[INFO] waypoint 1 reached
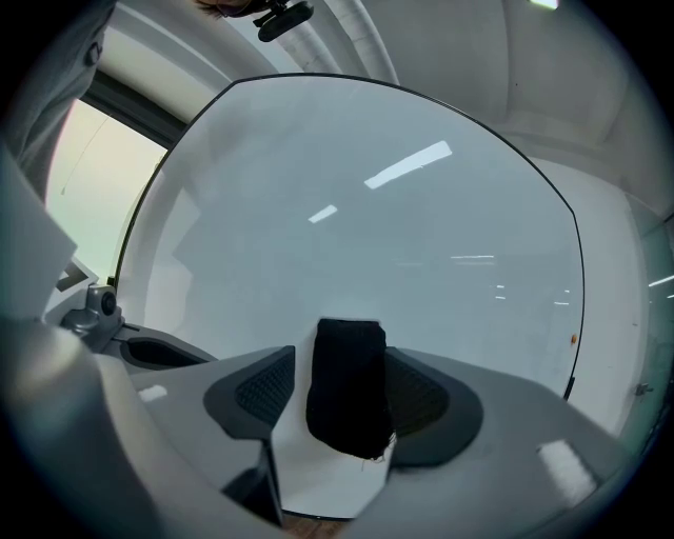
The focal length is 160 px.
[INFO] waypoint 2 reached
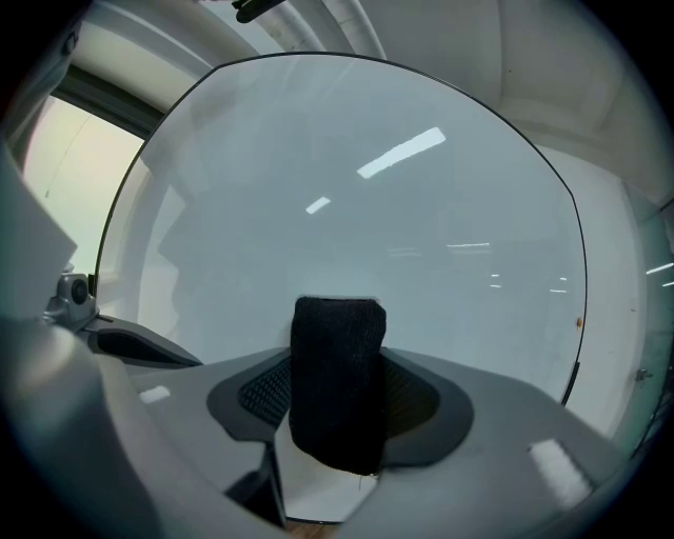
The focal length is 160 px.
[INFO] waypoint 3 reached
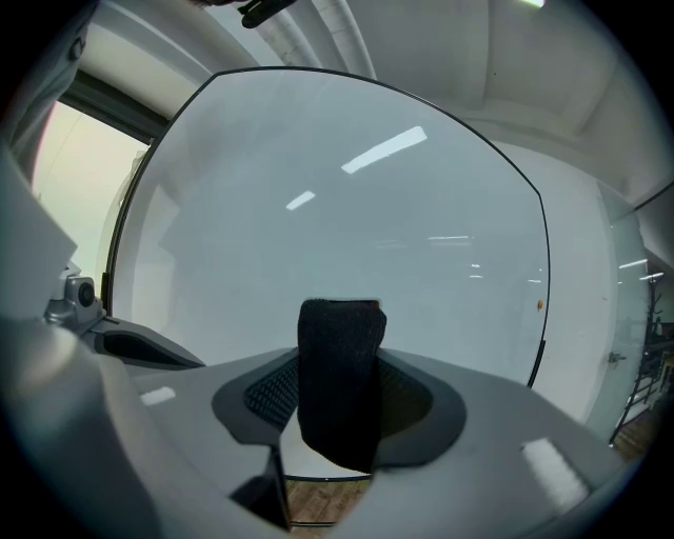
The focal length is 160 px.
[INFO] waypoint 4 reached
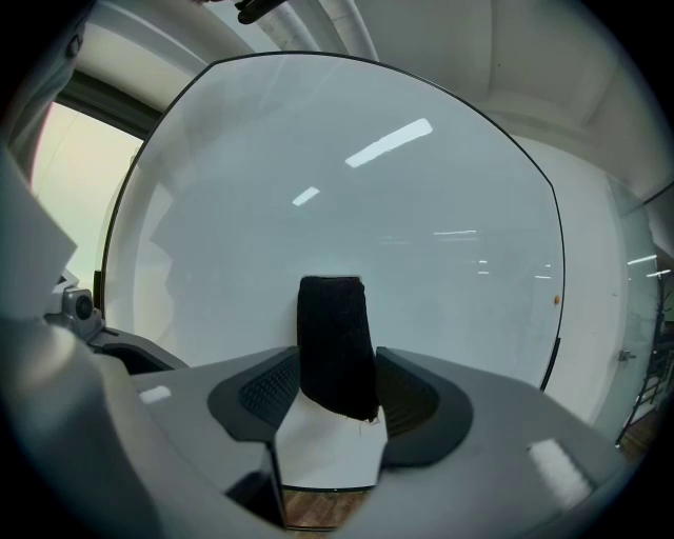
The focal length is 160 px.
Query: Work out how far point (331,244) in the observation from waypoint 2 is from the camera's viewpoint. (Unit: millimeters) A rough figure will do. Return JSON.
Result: {"answer_mm": 130}
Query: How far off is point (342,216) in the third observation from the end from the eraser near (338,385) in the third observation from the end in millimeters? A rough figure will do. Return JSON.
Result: {"answer_mm": 128}
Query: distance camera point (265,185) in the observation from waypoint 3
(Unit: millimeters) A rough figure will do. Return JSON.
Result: {"answer_mm": 196}
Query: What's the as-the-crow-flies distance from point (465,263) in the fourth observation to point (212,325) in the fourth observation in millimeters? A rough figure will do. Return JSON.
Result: {"answer_mm": 336}
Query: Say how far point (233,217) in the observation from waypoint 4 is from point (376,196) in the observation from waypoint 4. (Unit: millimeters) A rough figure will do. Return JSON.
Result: {"answer_mm": 167}
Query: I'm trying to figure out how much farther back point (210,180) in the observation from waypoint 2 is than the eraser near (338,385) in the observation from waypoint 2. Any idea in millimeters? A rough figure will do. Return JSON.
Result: {"answer_mm": 40}
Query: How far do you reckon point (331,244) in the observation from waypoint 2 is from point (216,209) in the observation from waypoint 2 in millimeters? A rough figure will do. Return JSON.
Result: {"answer_mm": 119}
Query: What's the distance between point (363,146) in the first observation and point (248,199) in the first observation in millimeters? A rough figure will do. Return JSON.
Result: {"answer_mm": 168}
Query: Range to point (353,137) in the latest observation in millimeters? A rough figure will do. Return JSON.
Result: {"answer_mm": 178}
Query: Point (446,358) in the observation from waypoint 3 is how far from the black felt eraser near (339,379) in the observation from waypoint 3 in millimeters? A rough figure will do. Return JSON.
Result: {"answer_mm": 252}
